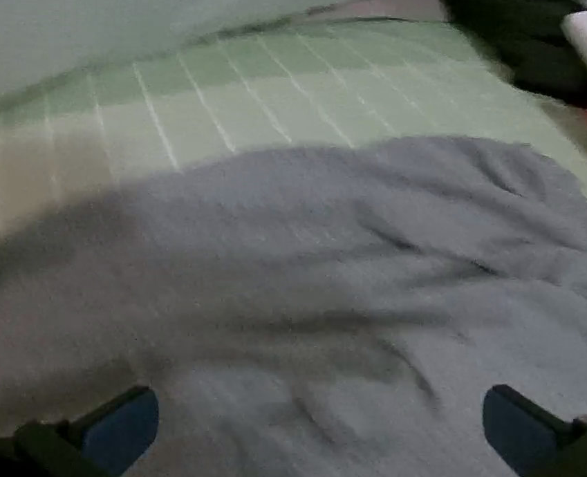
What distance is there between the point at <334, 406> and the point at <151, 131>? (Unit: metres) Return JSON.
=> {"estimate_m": 0.224}
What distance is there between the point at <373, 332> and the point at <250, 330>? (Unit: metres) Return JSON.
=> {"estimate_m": 0.056}
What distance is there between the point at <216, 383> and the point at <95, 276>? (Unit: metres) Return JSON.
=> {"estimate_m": 0.092}
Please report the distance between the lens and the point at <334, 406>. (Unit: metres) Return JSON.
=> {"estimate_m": 0.193}
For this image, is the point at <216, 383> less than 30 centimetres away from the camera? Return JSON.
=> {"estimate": true}
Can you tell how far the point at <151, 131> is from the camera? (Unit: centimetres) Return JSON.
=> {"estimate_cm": 33.0}
